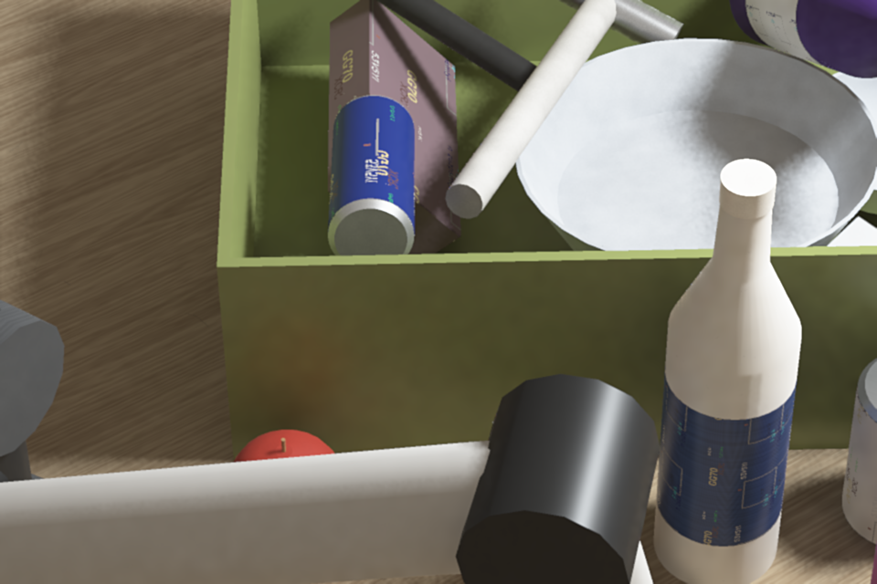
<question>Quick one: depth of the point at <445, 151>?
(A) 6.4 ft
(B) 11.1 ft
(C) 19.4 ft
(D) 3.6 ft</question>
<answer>(A) 6.4 ft</answer>
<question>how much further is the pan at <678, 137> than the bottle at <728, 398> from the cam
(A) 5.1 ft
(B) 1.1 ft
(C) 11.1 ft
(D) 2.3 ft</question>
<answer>(B) 1.1 ft</answer>
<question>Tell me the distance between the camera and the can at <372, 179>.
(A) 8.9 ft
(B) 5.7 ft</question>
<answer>(B) 5.7 ft</answer>
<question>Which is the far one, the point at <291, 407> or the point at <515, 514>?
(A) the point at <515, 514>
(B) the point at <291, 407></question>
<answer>(B) the point at <291, 407></answer>
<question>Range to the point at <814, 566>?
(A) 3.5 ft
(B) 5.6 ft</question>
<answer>(B) 5.6 ft</answer>
